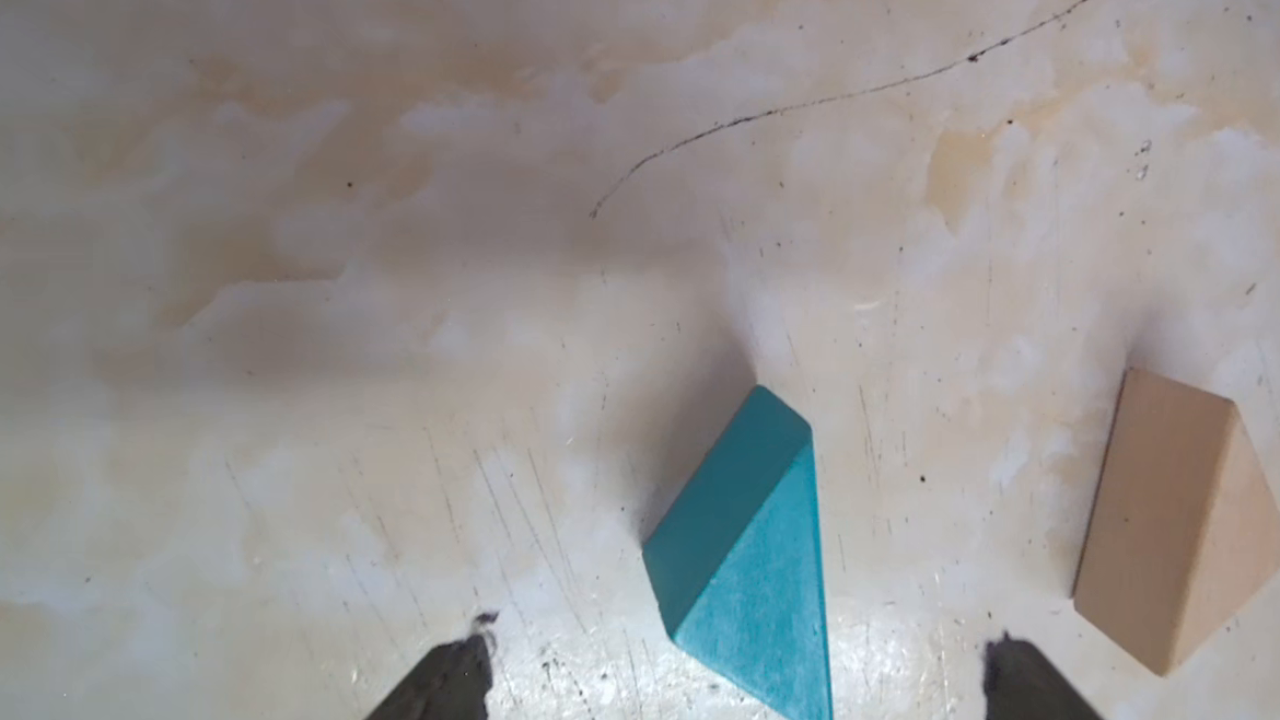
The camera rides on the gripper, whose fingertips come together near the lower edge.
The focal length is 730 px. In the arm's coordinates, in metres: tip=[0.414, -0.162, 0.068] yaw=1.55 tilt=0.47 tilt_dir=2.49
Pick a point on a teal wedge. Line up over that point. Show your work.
Teal wedge: pixel (742, 565)
Where the gripper would land: (658, 548)
Gap right in the image: about 0.012 m
Gap up in the image: about 0.002 m
Image right, in the arm's axes = (cos(yaw), sin(yaw)) = (cos(1.55), sin(1.55)) = (0.021, 1.000)
Image up, in the arm's axes = (-sin(yaw), cos(yaw)) = (-1.000, 0.021)
Move = gap right * image right + gap up * image up = 0.012 * (0.021, 1.000) + 0.002 * (-1.000, 0.021) = (-0.002, 0.012) m
Goal = tip + move = (0.414, -0.162) + (-0.002, 0.012) = (0.412, -0.150) m
Length of the move = sqrt((-0.002)^2 + 0.012^2) = 0.012 m
Lined up already (within 0.02 m)? 0.012 < 0.02, so yes
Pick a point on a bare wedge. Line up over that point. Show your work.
Bare wedge: pixel (1176, 519)
Where the gripper would land: (658, 548)
Gap right in the image: about 0.113 m
Gap up in the image: about -0.006 m, ignoring height (the point only appears above the landing spot because of the viewpoint)
Image right, in the arm's axes = (cos(yaw), sin(yaw)) = (cos(1.55), sin(1.55)) = (0.021, 1.000)
Image up, in the arm's axes = (-sin(yaw), cos(yaw)) = (-1.000, 0.021)
Move = gap right * image right + gap up * image up = 0.113 * (0.021, 1.000) + (-0.006) * (-1.000, 0.021) = (0.008, 0.113) m
Goal = tip + move = (0.414, -0.162) + (0.008, 0.113) = (0.422, -0.049) m
Length of the move = sqrt(0.008^2 + 0.113^2) = 0.113 m
Lined up already (within 0.02 m)? 0.113 >= 0.02, so no
